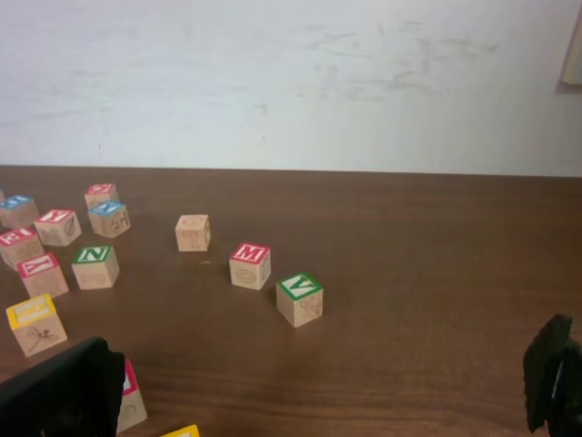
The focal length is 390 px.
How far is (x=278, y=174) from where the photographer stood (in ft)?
2.012

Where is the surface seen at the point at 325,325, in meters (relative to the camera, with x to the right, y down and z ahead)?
(0.030, 0.092, 0.336)

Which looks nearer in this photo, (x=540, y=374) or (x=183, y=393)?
(x=540, y=374)

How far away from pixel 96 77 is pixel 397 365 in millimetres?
557

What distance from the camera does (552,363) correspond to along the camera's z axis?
8.1 cm

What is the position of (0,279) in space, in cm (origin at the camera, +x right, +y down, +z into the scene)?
(-28.9, 6.1, 39.9)

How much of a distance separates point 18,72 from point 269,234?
0.453 metres

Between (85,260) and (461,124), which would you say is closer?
(85,260)

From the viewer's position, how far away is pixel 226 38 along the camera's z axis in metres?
0.537

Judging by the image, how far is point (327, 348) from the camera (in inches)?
12.38

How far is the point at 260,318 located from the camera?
1.131 feet

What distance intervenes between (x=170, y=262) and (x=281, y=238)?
0.409ft

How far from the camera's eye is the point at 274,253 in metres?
0.432

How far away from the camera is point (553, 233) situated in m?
0.456

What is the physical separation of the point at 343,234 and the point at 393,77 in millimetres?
247

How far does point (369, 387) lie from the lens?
11.11 inches

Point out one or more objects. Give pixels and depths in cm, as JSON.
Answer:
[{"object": "white wall", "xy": [284, 73], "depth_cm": 55.5}]

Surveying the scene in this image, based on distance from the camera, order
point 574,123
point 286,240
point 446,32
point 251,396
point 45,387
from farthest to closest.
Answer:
point 574,123 > point 446,32 > point 286,240 > point 251,396 > point 45,387
